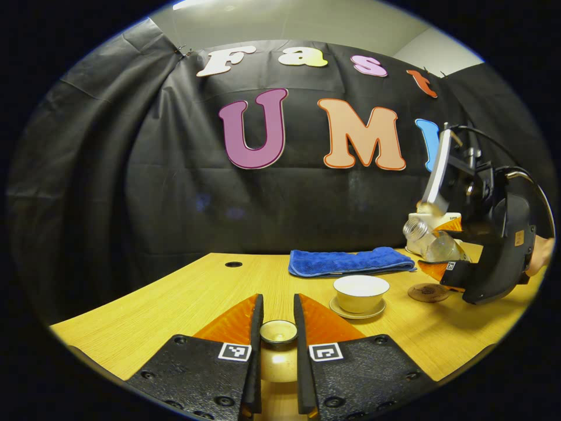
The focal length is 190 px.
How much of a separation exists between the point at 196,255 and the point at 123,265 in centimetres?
30.2

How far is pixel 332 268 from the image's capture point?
405 mm

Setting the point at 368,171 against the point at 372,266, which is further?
the point at 368,171

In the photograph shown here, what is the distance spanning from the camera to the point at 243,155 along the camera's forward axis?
0.612 metres

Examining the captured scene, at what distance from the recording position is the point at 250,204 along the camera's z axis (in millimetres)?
644

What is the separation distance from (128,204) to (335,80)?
953 mm

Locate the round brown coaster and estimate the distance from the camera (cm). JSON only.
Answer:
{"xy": [428, 292], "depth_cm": 24.0}

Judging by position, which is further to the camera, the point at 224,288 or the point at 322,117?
the point at 322,117

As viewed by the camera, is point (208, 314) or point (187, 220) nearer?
point (208, 314)

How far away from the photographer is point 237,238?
65.7 centimetres

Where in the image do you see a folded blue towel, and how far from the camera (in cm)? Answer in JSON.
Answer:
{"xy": [350, 261], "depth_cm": 41.8}

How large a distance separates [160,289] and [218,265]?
0.232 m

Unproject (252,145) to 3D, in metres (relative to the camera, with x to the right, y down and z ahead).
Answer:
(-0.095, -0.252, 0.595)

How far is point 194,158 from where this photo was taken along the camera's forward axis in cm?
62.0

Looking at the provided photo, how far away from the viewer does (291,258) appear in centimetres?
50.8

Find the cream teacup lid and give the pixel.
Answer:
(279, 333)

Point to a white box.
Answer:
(447, 217)

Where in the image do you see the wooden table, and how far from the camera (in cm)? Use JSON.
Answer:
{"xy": [186, 298], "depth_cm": 27.8}

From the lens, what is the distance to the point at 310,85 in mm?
577

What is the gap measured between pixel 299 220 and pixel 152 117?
0.735 m

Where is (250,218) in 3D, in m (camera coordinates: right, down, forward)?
(-0.106, 0.031, 0.648)

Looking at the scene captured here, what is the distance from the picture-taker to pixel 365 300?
20.8cm

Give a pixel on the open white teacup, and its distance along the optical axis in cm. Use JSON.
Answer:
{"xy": [361, 292], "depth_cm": 22.1}
